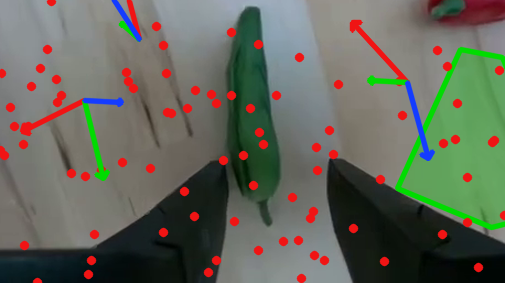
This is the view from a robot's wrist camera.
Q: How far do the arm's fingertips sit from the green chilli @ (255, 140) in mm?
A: 18 mm
